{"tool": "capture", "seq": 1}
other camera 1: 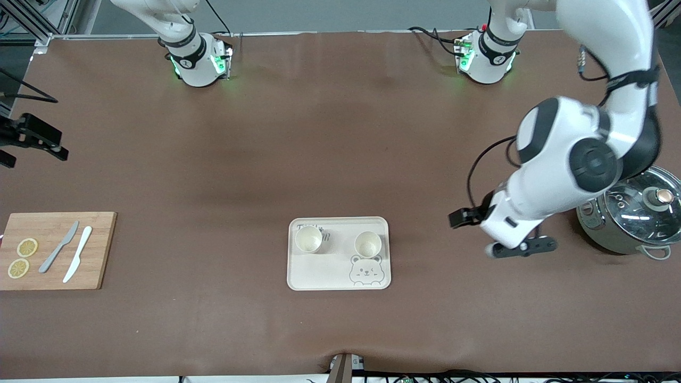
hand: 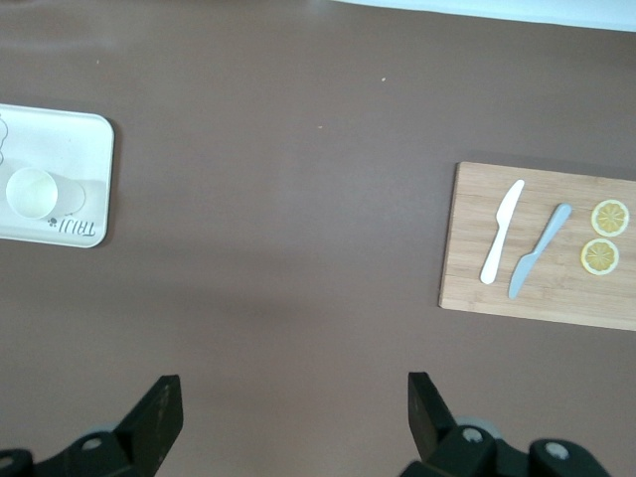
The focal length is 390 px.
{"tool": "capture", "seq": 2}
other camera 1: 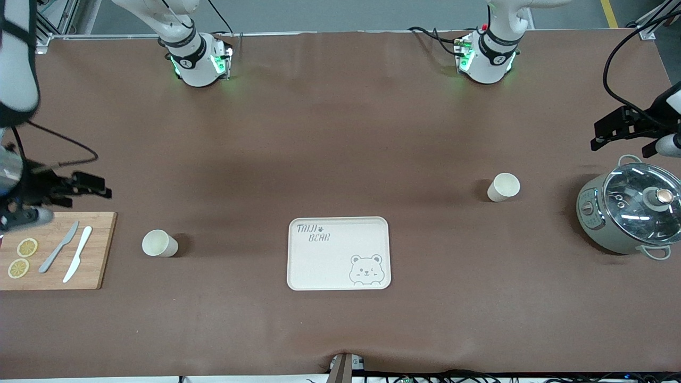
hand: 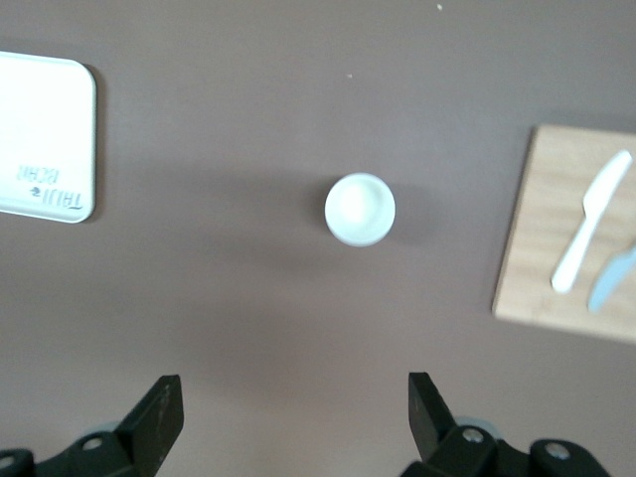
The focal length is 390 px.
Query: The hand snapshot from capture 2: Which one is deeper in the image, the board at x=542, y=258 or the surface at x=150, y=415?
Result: the board at x=542, y=258
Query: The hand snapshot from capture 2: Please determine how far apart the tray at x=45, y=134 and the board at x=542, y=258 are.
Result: around 68.4 cm
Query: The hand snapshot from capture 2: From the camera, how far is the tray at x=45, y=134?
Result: around 53.5 cm
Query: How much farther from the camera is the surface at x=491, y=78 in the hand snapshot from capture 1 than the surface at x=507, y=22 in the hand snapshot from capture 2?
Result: 17.5 cm
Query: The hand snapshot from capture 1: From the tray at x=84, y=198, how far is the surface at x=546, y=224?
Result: around 75.6 cm
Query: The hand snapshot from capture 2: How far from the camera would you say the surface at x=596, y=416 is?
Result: around 50.8 cm
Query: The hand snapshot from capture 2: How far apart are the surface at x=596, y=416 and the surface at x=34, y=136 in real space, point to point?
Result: around 86.3 cm
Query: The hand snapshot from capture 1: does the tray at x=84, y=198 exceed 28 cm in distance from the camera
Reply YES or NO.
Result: YES
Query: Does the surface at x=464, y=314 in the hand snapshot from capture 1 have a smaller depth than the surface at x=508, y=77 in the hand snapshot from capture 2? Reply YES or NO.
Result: NO
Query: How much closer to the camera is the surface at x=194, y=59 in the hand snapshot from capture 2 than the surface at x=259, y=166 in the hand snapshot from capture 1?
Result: 13.9 cm
